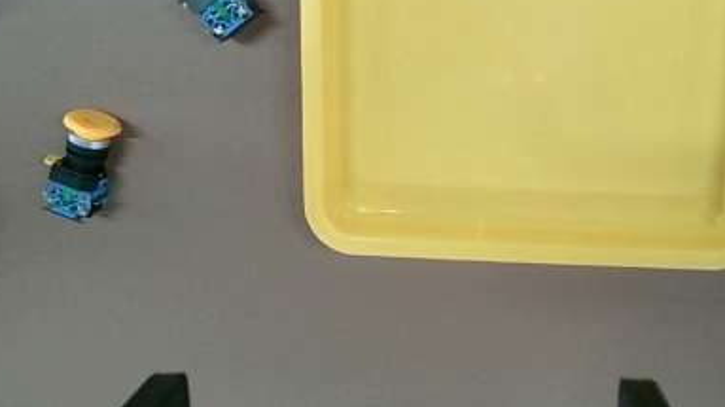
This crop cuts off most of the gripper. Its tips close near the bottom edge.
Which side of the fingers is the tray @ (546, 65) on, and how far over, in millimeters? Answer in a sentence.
Measured sideways from the fingers, the position of the tray @ (546, 65) is 75 millimeters to the right.
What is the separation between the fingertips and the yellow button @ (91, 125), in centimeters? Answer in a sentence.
Measured from the fingertips, the yellow button @ (91, 125) is 44.9 centimeters away.
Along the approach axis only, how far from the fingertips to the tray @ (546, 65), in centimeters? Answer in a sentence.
The fingertips would draw level with the tray @ (546, 65) after a forward move of 37.2 centimeters.
